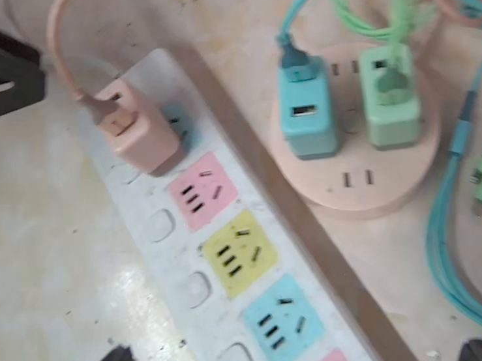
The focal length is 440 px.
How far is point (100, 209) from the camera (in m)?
0.30
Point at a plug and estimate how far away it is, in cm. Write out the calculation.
Location: (389, 96)
Edge pixels: (363, 100), (417, 93)
Apparent size = sqrt((417 - 363)^2 + (100 - 93)^2) = 54 px
Real size ≈ 2.6 cm
Distance = focal length * real size / apparent size = 440 * 2.6 / 54 = 21.2 cm
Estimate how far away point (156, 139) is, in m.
0.24
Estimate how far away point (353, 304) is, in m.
0.26
